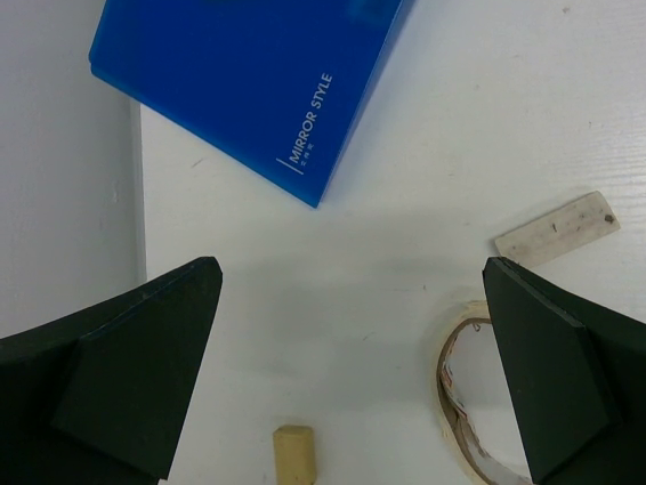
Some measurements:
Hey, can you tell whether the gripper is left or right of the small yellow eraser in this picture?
right
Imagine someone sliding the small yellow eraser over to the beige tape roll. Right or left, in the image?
right
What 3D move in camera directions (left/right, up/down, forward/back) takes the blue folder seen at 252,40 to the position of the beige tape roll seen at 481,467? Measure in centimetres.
13.0 cm to the right / 24.0 cm down / 4.1 cm back
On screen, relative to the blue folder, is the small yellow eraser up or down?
down
